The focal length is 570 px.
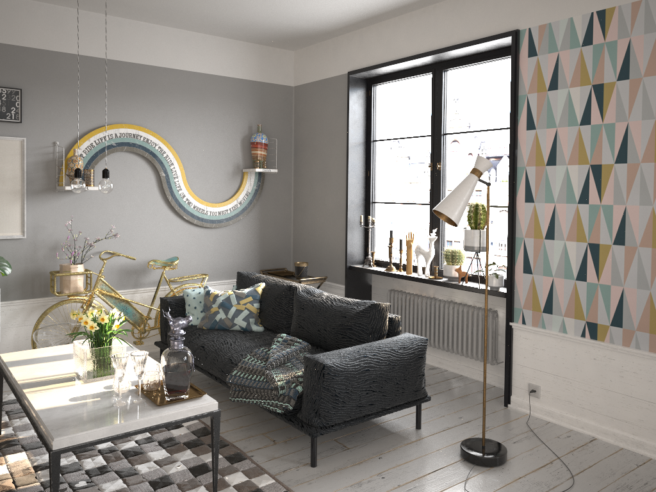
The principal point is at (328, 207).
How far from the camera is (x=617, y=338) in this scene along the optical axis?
11.2ft

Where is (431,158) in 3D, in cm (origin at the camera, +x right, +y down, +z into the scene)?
(88, -41, 481)

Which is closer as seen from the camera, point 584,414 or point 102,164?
point 584,414

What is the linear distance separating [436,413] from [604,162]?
6.43 ft

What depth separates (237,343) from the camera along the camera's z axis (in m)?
4.02

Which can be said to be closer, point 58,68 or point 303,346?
point 303,346

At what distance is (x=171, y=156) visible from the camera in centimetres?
526

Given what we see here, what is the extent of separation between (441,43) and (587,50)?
1.22 m

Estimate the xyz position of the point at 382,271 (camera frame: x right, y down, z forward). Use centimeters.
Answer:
(48, 57, 502)

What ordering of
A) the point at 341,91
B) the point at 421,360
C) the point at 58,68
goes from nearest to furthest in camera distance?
the point at 421,360, the point at 58,68, the point at 341,91

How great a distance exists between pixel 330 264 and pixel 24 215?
8.95 feet

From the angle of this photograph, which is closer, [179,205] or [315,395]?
[315,395]

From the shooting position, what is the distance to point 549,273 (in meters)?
3.75

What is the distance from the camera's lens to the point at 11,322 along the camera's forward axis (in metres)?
4.52

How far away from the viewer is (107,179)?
302 centimetres

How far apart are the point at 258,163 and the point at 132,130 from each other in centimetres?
123

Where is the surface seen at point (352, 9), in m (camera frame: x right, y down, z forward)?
(0.20, -1.63, 4.67)

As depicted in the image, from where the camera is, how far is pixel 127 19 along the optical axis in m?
5.01

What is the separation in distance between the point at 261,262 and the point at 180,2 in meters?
2.67

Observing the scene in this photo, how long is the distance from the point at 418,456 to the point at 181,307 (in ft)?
7.71

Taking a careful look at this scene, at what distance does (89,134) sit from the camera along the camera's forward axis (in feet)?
15.8

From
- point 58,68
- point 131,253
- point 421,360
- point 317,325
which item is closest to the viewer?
point 421,360

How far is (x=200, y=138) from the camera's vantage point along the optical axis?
17.9 feet
